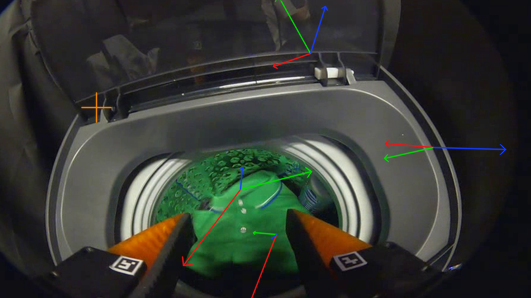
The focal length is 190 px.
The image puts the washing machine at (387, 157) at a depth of 6 inches.
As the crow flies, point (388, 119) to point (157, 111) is 8 inches.
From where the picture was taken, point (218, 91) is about 6 inches away.
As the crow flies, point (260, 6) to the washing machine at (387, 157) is 7 inches.
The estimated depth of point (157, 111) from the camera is 6 inches.
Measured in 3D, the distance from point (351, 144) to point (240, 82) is 5 inches.
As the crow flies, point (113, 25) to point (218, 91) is 5 inches.
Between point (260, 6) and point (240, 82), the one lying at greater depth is point (240, 82).
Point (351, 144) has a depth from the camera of 8 inches.
